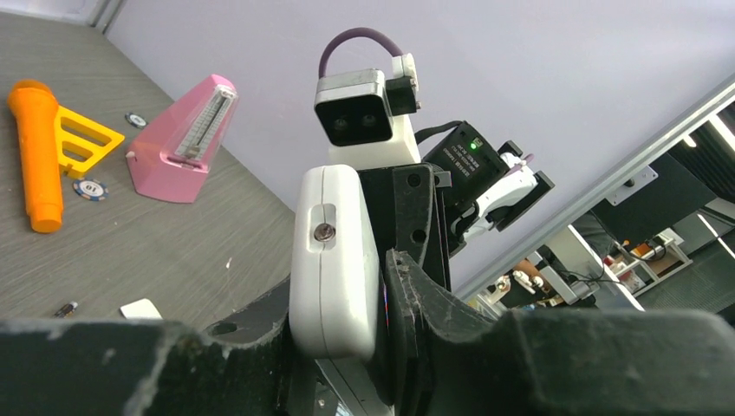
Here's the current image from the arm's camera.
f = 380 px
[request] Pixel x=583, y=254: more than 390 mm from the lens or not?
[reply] yes
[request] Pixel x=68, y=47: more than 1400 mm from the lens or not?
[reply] no
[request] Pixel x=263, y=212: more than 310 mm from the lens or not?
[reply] yes
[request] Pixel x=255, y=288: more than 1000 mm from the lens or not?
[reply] no
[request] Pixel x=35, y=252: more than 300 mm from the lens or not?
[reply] yes
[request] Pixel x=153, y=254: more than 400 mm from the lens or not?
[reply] yes
